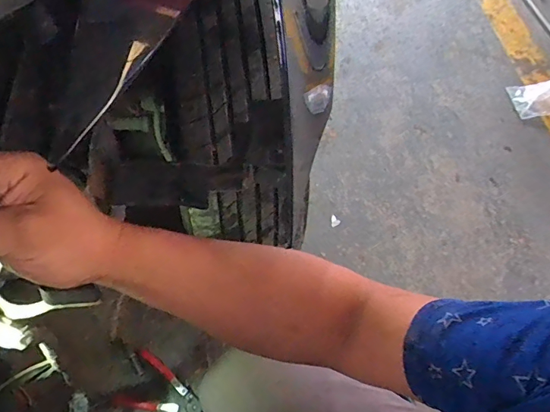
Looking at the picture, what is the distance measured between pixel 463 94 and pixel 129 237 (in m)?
1.189

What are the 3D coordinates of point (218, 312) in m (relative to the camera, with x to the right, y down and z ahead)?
(-0.045, 0.085, 0.335)

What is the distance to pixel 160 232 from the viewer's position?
321 mm

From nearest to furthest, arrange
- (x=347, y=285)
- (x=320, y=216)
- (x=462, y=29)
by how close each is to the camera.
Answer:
1. (x=347, y=285)
2. (x=320, y=216)
3. (x=462, y=29)

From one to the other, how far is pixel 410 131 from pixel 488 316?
948 millimetres

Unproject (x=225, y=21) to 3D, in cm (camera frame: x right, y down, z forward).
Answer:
(-6.0, -22.6, 51.6)

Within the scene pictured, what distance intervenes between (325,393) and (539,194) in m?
0.892

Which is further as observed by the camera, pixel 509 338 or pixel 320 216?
pixel 320 216

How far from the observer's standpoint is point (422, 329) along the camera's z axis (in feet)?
0.991

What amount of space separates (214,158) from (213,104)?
6.7 centimetres

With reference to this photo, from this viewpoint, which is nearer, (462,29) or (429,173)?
(429,173)

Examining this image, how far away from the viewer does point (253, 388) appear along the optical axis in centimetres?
54.0

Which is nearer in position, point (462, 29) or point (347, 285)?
point (347, 285)

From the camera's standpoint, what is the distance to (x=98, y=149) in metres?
0.364

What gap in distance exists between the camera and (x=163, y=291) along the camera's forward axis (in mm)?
320

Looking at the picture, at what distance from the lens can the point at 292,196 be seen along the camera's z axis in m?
0.591

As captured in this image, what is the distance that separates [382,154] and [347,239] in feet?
0.888

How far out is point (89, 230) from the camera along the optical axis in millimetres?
279

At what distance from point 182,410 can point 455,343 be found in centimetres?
65.2

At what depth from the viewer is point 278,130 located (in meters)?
0.544

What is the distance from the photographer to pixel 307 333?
34.8 cm

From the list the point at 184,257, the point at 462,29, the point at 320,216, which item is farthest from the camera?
the point at 462,29

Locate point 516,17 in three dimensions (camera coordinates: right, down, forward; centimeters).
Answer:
(80.6, -63.3, 139.0)
